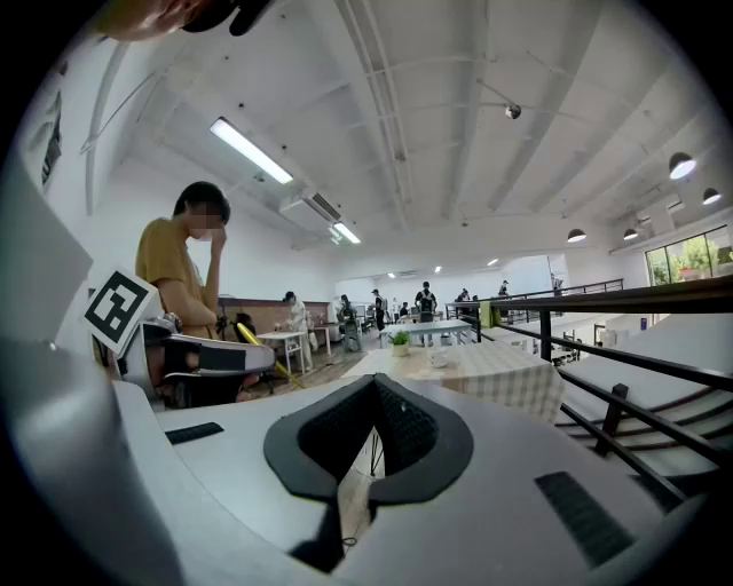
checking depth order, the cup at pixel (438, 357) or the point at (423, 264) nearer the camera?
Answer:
The cup at pixel (438, 357)
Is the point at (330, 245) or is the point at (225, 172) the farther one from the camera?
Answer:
The point at (330, 245)
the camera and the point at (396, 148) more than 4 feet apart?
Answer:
Yes
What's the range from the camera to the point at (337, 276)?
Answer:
17.7 feet
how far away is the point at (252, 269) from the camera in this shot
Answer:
9.4 feet
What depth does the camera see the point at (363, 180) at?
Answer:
9.2 feet
